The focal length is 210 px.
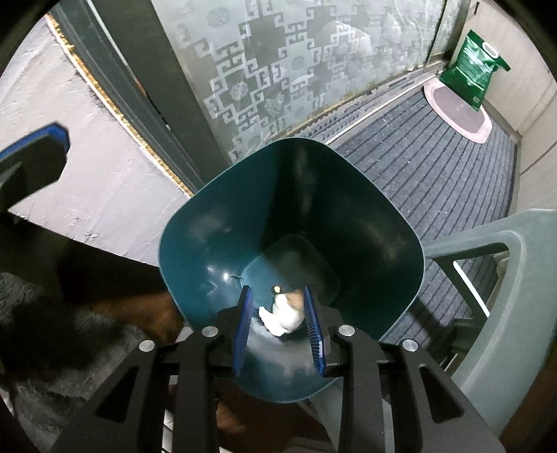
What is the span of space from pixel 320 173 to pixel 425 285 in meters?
0.405

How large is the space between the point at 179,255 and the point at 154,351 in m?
0.171

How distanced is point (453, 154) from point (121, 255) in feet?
3.044

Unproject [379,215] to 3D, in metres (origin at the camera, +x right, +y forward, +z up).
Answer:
(0.112, 0.215, 0.021)

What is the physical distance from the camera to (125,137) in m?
0.146

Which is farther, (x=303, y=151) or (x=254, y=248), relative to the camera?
(x=254, y=248)

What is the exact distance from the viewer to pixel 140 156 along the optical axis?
0.177 m

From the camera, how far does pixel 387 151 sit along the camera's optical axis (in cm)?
52.9

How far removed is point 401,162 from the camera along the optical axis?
0.516 metres

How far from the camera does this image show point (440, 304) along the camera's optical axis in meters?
0.402

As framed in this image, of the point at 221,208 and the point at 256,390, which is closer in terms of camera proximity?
the point at 256,390

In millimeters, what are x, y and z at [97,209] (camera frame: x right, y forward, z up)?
(-197, 170, 27)

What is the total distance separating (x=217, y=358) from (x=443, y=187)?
2.257ft

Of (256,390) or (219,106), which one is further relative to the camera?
(219,106)

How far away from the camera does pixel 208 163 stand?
303 mm

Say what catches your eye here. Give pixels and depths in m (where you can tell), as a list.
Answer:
- brown crumpled wad (296, 298): 0.420 m
- dark teal trash bin (289, 209): 0.360 m
- patterned frosted glass door (296, 70)
- grey plastic chair (505, 296)

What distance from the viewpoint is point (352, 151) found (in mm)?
537

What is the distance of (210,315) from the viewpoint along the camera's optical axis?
0.737ft
